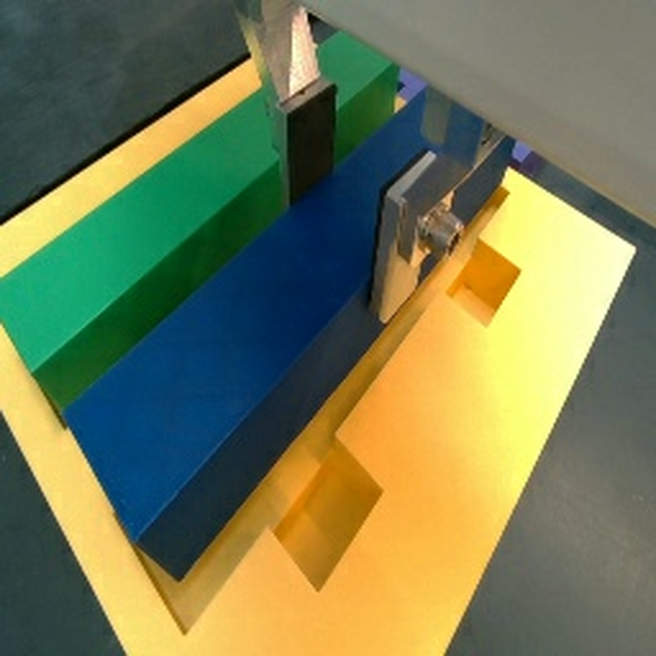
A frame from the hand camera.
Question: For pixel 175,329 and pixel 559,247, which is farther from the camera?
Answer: pixel 559,247

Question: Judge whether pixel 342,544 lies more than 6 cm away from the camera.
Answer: yes

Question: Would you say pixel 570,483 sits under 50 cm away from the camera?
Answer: yes

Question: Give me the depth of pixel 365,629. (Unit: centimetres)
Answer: about 11.7 cm

